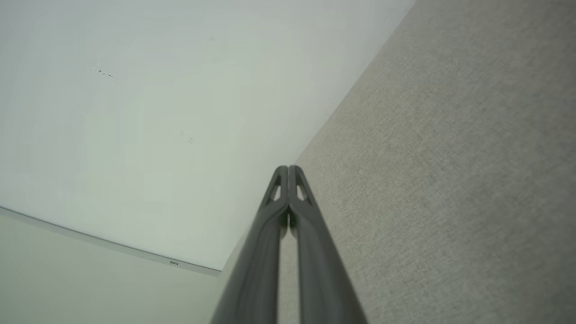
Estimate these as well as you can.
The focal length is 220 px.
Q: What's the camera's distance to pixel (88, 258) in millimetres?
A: 876 mm
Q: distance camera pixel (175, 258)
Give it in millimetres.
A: 1024 mm
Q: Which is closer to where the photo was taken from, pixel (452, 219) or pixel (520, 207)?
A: Pixel (520, 207)
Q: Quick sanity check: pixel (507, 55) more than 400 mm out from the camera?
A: No
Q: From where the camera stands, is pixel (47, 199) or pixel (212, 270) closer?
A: Pixel (47, 199)
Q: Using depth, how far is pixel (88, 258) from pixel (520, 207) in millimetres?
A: 1276 mm
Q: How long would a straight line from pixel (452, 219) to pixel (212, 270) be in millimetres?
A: 1167 mm
